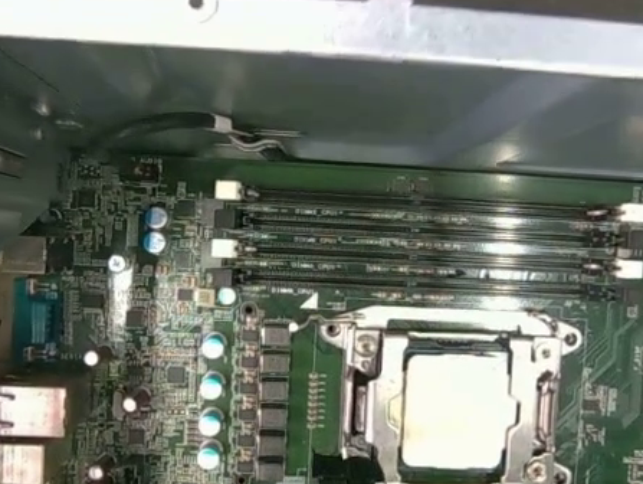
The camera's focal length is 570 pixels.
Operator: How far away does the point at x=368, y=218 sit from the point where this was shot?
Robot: Roughly 8.7in from the viewpoint.
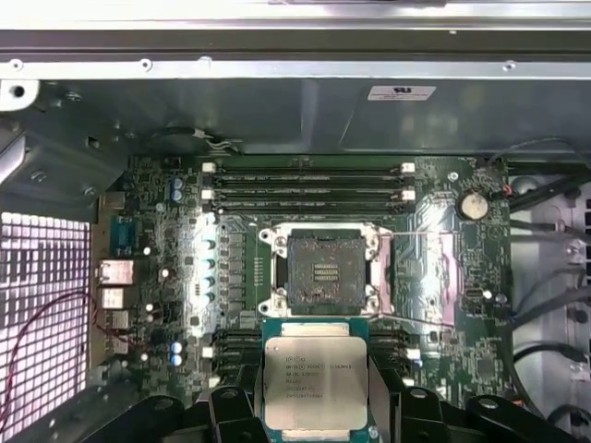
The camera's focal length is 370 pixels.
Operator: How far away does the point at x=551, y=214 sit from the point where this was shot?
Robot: Roughly 11.8in from the viewpoint.
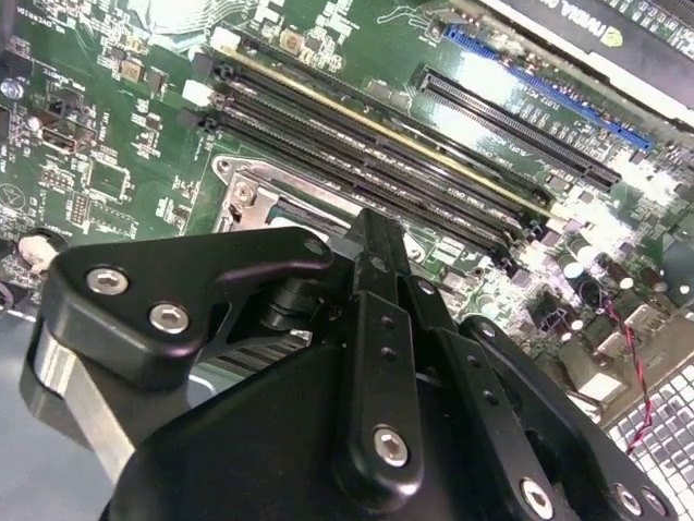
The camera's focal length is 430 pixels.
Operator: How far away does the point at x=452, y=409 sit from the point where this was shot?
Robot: Roughly 3.4in from the viewpoint.
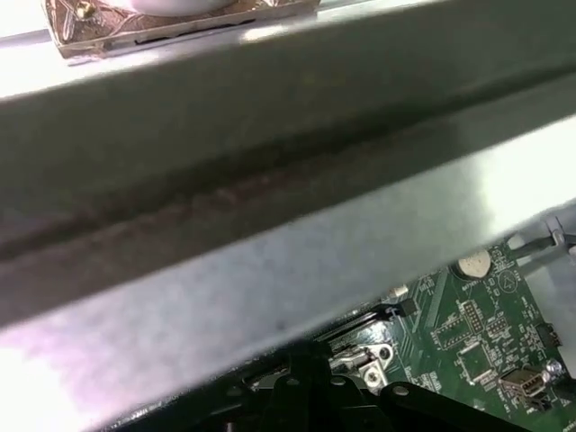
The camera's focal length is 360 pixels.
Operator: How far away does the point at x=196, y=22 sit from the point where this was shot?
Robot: Roughly 8.3in from the viewpoint.
